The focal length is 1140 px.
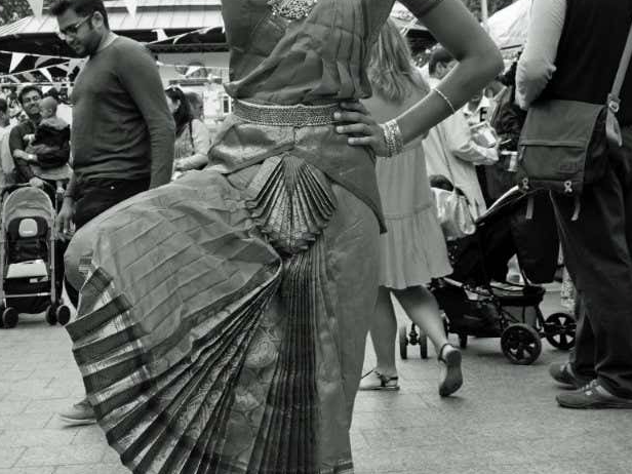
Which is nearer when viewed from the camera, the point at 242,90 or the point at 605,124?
the point at 242,90

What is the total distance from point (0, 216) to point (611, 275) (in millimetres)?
7250

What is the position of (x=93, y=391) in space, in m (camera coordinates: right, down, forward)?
(-0.43, 0.30, 2.22)

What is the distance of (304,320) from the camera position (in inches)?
96.8

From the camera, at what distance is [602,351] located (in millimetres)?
5700

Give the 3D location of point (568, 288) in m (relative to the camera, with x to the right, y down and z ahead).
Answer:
(1.80, 0.36, 8.44)

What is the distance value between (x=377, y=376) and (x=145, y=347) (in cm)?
424

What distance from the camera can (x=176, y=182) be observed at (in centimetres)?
244

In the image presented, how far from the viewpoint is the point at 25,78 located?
41.1 m

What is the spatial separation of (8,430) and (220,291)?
3522mm

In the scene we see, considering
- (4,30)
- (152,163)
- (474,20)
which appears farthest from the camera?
(4,30)

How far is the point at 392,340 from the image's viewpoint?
6.29 m

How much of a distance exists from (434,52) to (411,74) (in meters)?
2.94

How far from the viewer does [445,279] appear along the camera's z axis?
7491 millimetres

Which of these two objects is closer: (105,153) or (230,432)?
(230,432)

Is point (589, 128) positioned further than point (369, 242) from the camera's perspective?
Yes

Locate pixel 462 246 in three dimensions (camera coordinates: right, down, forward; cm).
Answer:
(95, 6, 761)

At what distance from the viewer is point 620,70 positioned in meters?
5.64

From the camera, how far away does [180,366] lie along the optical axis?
2.27 metres

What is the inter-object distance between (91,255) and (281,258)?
16.9 inches

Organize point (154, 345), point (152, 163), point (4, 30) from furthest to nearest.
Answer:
point (4, 30)
point (152, 163)
point (154, 345)

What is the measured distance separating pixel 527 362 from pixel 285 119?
4979 millimetres

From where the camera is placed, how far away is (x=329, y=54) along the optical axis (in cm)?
249
